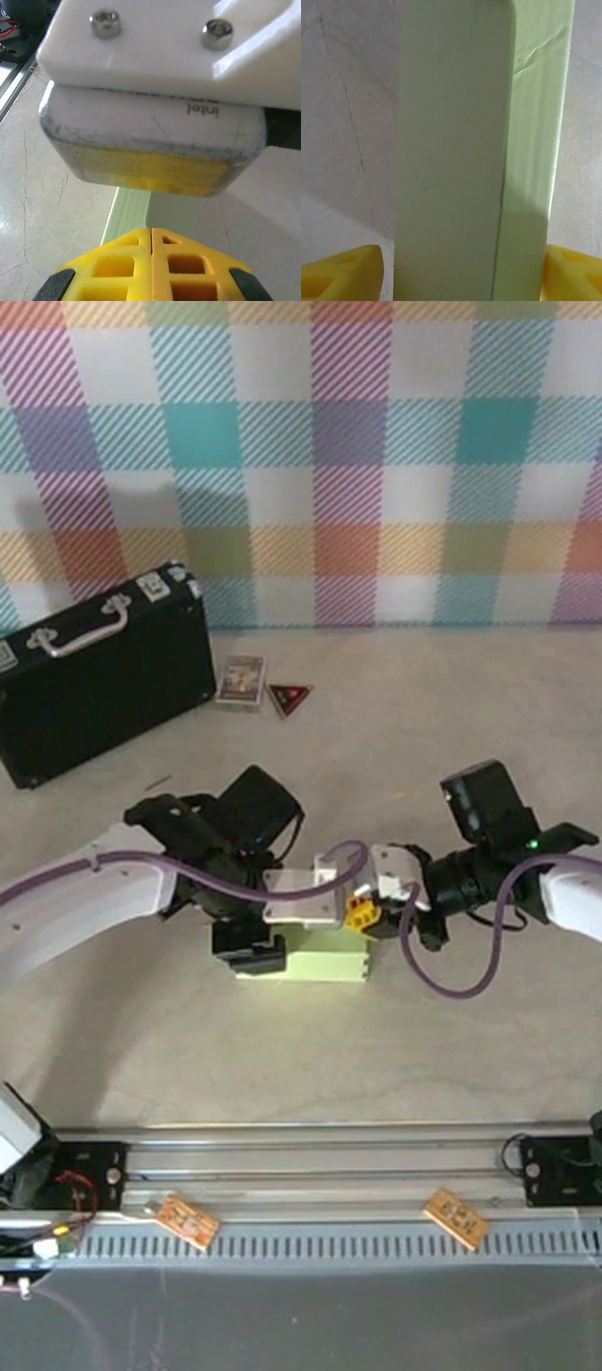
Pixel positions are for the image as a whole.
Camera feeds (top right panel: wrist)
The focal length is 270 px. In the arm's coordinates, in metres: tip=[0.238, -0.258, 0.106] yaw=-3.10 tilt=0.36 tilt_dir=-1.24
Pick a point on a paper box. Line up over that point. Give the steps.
Paper box: at (453, 163)
Where the gripper would land: (458, 259)
Offset right in the image ≈ 0.000 m
Offset up in the image ≈ 0.035 m
Image right, in the arm's axes = (cos(yaw), sin(yaw)) = (cos(-3.10), sin(-3.10)) = (-0.999, -0.042)
Image up, in the arm's axes = (-sin(yaw), cos(yaw)) = (0.042, -0.999)
Move = offset right × image right + offset up × image up = 0.000 × (-0.999, -0.042) + 0.035 × (0.042, -0.999) = (0.001, -0.035) m
Goal = tip + move = (0.238, -0.258) + (0.001, -0.035) = (0.239, -0.293) m
Length of the move = √(0.001² + (-0.035)²) = 0.035 m
Lined up before moving (within 0.02 m)? 0.035 ≥ 0.02, so no
